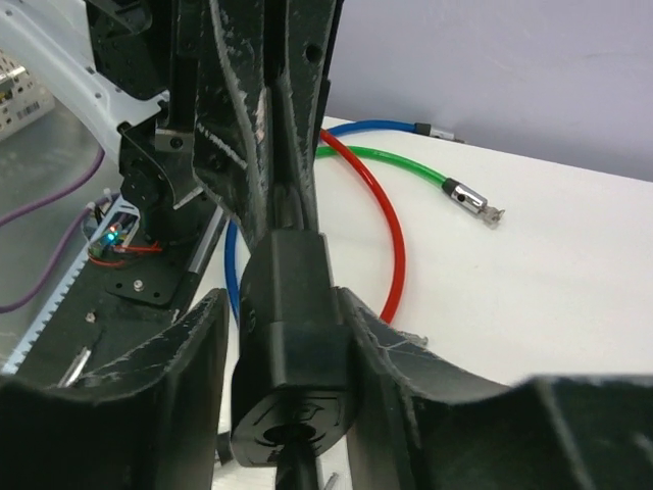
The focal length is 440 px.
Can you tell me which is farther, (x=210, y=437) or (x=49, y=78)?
(x=49, y=78)

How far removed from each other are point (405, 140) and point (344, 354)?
23.32 inches

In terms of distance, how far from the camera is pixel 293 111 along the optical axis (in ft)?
0.53

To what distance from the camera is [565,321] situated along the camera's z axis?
19.28 inches

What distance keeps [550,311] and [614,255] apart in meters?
0.14

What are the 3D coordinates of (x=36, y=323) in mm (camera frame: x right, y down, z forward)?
(-275, 74, 392)

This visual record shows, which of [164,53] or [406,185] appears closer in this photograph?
[164,53]

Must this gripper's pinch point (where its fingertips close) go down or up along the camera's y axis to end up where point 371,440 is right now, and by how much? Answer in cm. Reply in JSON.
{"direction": "down", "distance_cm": 1.8}

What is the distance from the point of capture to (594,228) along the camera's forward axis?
1.936 ft

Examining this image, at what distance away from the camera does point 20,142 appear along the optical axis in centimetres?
54.3

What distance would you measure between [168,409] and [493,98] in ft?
2.24

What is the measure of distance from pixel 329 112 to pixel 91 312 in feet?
1.54

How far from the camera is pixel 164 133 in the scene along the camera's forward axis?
0.20 m

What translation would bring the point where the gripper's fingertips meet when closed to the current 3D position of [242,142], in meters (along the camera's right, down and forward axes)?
(-0.019, -0.060, 0.031)

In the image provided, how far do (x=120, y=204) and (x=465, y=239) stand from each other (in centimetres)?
41.2

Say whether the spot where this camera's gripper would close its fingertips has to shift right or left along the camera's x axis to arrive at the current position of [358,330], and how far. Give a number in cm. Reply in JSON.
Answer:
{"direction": "right", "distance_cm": 2.3}

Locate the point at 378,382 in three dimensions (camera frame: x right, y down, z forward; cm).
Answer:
(0.9, 2.3, 7.6)

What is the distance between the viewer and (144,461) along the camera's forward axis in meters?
0.06

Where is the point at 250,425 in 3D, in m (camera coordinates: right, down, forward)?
(-0.018, 0.043, 0.103)

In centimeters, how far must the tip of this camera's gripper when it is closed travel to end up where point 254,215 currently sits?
2.9

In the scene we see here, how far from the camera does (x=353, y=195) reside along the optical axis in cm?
56.7

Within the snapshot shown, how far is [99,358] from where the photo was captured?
38.0 cm

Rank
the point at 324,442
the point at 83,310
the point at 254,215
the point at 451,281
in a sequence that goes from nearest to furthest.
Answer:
the point at 324,442, the point at 254,215, the point at 83,310, the point at 451,281

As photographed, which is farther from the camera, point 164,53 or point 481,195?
point 481,195

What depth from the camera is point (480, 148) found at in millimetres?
666

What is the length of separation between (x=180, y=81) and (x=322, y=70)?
67 millimetres

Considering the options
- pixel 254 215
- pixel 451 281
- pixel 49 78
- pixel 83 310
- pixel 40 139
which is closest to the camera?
pixel 254 215
